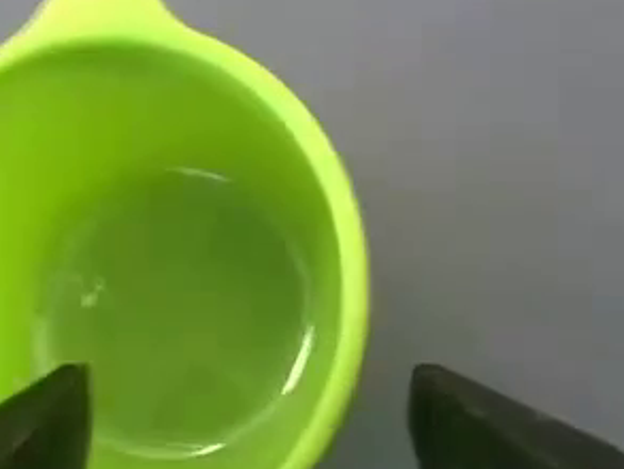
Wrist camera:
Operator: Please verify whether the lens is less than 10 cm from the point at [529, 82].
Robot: No.
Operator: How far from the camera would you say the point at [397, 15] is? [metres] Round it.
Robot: 0.16
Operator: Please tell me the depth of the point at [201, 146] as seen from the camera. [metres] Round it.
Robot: 0.13
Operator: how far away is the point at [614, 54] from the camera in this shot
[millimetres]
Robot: 149
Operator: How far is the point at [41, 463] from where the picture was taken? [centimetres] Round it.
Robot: 8
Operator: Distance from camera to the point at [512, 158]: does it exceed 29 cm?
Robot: No.
